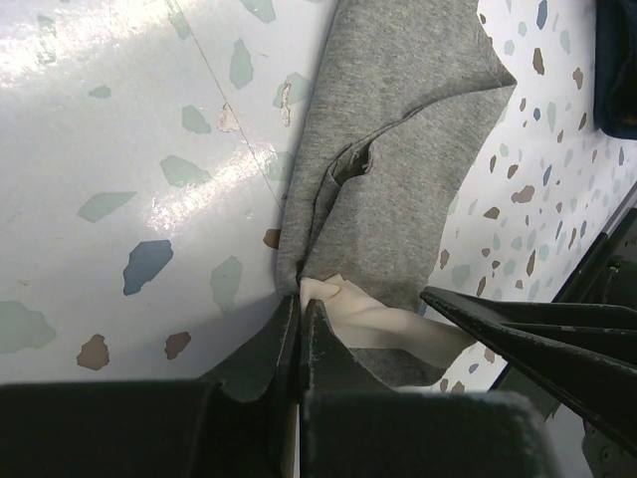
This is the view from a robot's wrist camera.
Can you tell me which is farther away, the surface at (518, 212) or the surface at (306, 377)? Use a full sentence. Looking at the surface at (518, 212) and the surface at (306, 377), the one further back is the surface at (518, 212).
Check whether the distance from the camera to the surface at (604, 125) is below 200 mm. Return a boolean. False
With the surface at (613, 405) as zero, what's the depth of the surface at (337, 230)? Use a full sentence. Relative to the camera, the surface at (337, 230) is deeper than the surface at (613, 405) by 45 mm.
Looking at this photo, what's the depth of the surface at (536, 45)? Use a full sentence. The distance from the camera to the surface at (536, 45) comes out to 231 mm.
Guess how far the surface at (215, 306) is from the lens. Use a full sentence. The image puts the surface at (215, 306) at a depth of 136 mm.
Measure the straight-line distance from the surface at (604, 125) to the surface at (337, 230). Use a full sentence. Taking depth into account, the surface at (604, 125) and the surface at (337, 230) are 281 mm apart.
